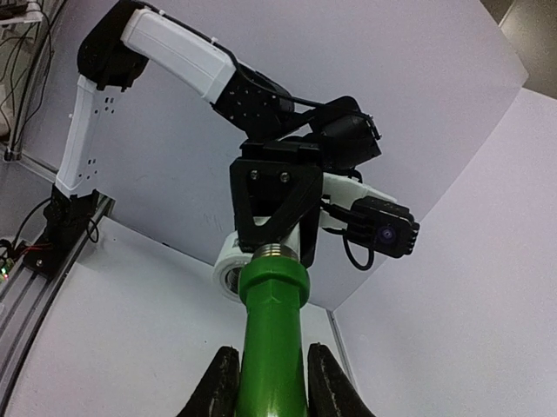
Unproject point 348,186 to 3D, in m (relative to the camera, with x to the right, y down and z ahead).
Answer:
(0.061, -0.018, 0.232)

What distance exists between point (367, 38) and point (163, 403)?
795 millimetres

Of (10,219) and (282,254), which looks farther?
(10,219)

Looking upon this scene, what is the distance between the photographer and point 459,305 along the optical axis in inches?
22.86

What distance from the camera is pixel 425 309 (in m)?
0.659

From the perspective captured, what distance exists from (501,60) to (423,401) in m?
0.890

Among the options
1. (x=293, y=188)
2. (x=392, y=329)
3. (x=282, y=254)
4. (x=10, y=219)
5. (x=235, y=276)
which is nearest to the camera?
(x=282, y=254)

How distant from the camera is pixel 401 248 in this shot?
0.672 ft

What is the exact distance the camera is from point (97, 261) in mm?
544

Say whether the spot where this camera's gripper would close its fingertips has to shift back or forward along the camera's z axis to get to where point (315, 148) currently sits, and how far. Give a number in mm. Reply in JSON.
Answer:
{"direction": "forward", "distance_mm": 124}

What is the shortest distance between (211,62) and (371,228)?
9.08 inches

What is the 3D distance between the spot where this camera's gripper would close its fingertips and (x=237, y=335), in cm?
57.8

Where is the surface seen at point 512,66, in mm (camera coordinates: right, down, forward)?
(675, -402, 588)

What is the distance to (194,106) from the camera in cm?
59.2

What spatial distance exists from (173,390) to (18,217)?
46.2cm

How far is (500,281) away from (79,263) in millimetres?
886

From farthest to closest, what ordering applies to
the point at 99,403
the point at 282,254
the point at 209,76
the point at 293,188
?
the point at 99,403, the point at 209,76, the point at 293,188, the point at 282,254

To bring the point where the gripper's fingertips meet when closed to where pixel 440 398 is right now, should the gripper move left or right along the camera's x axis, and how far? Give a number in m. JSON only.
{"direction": "right", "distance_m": 0.365}

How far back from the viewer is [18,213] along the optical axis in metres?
0.473

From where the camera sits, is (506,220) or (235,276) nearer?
(235,276)

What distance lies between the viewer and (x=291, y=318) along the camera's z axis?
9.2cm

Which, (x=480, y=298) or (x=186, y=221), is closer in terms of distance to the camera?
(x=480, y=298)

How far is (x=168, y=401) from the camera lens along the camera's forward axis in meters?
0.405

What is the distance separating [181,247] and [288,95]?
564mm

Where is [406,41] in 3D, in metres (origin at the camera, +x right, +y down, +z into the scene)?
(0.301, -0.376, 0.553)

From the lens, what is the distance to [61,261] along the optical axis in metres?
0.466

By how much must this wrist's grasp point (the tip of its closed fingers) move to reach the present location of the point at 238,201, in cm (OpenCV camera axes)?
(-2.3, -5.6, 9.0)
